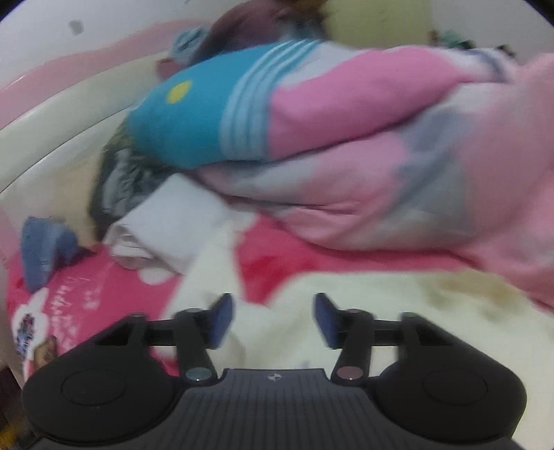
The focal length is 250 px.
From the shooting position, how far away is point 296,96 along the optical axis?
1.069ft

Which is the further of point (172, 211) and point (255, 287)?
point (172, 211)

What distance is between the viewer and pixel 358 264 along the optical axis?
13.30 inches

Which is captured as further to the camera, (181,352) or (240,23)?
(240,23)

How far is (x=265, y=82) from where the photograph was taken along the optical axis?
34.8cm

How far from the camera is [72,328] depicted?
12.65 inches

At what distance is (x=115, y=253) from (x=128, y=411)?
445 millimetres

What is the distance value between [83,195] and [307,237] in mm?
484

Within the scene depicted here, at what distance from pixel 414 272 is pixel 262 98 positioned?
1.046ft

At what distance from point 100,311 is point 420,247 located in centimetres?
48.7

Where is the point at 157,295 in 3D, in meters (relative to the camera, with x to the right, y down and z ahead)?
(-0.180, 0.089, 0.361)

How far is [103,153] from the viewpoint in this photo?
514 mm

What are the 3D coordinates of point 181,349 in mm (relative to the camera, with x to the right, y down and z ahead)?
(-27, 33, 68)

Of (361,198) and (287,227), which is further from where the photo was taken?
(287,227)

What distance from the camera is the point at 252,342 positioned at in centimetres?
26.8

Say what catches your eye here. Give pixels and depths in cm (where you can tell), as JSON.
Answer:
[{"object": "pale folded cloth", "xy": [173, 222], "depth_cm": 40.5}, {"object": "rumpled pink-and-grey quilt", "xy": [398, 180], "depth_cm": 28.2}, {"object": "cream fluffy knit sweater", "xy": [398, 312]}]

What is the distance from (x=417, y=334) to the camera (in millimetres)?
70
